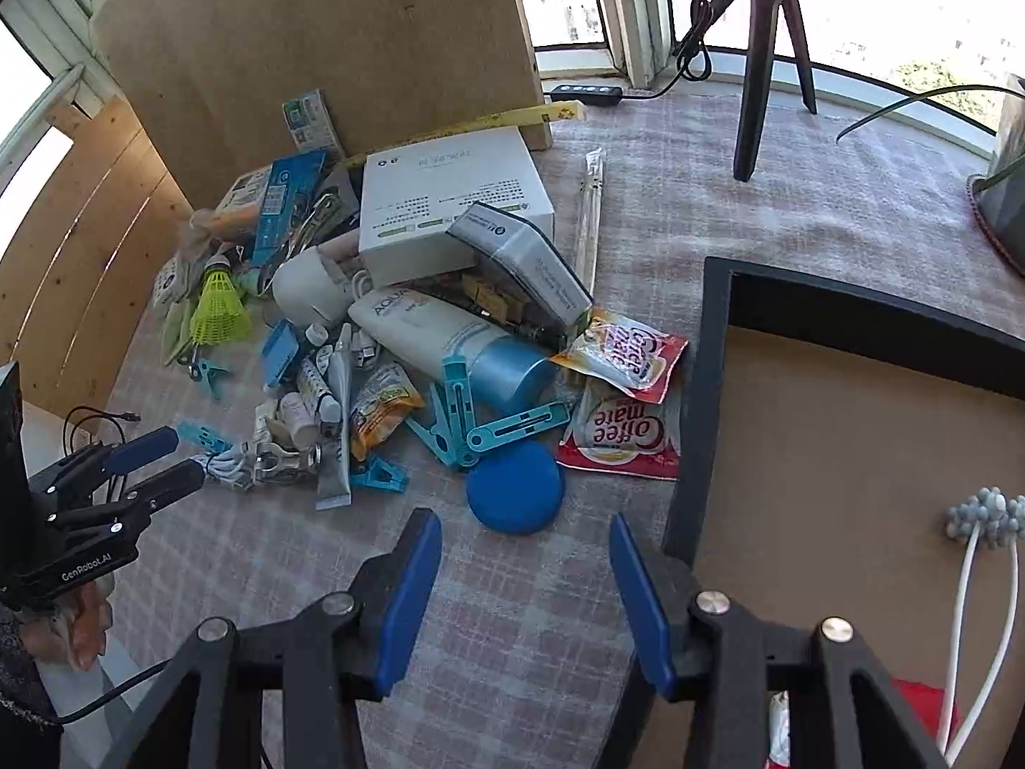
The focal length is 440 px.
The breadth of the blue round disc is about 4.8 cm.
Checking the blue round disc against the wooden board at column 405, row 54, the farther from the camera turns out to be the wooden board.
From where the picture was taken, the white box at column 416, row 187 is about 26.2 cm away.
